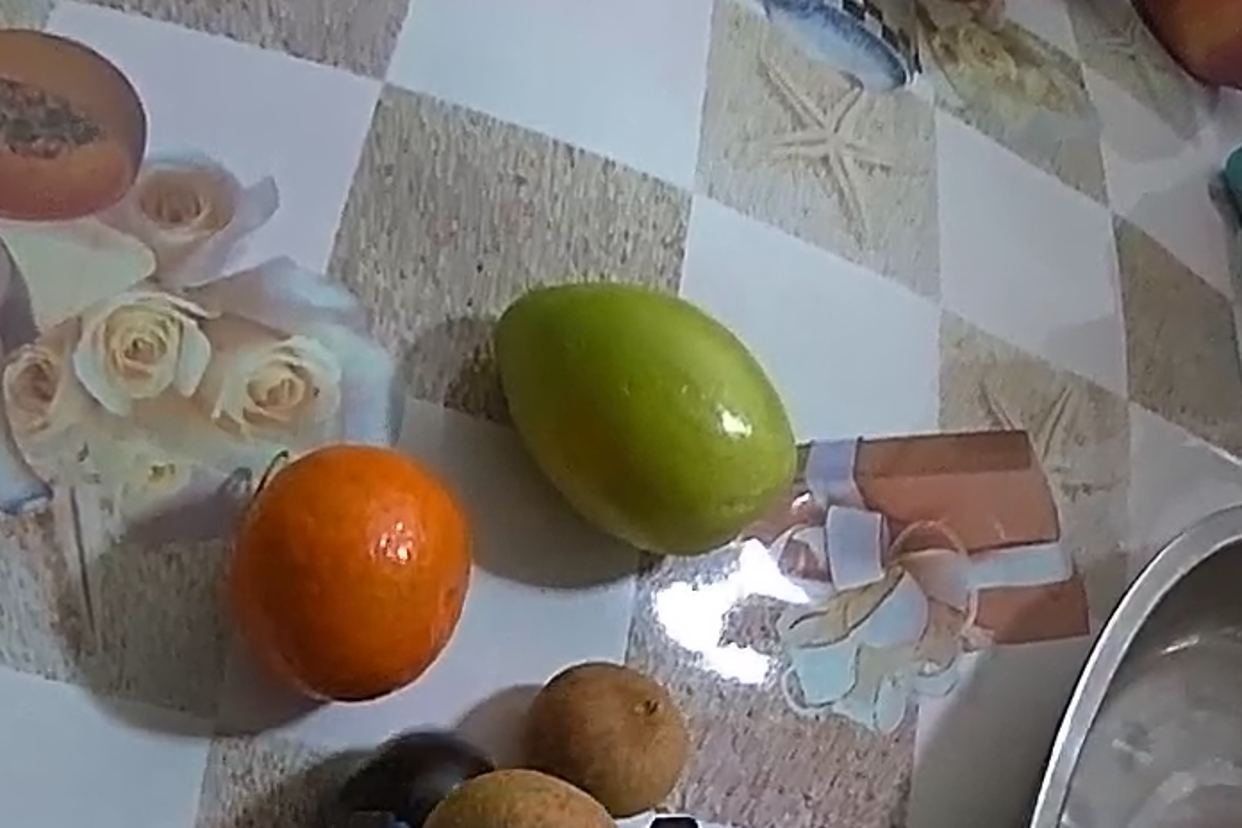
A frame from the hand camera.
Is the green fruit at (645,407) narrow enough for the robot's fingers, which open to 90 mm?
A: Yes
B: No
A: Yes
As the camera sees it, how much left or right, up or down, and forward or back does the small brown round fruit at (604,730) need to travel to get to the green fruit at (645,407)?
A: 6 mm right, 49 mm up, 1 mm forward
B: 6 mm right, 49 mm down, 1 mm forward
A: 6 mm right, 49 mm up, 1 mm forward
